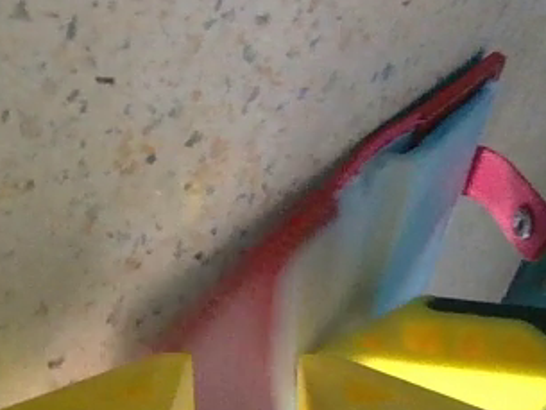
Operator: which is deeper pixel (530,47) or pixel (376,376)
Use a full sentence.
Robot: Of the two, pixel (530,47) and pixel (376,376), the farther is pixel (530,47).
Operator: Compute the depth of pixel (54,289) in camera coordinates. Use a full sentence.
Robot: In this image, the depth of pixel (54,289) is roughly 0.092 m.
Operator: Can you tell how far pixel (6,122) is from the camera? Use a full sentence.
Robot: The depth of pixel (6,122) is 0.071 m.
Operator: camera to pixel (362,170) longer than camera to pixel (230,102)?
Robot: yes
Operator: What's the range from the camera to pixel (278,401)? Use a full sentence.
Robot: In camera coordinates, pixel (278,401) has a depth of 0.165 m.
